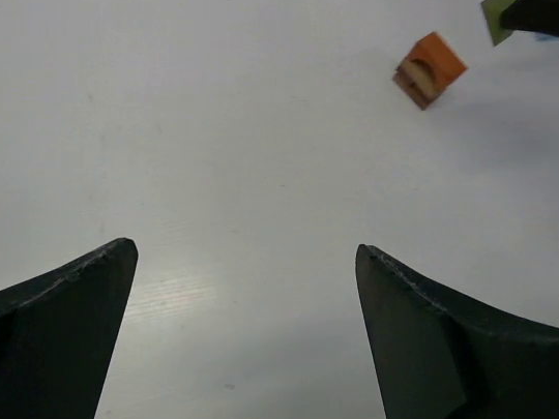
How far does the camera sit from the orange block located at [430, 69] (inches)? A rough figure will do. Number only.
19
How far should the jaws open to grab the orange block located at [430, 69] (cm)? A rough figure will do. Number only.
7
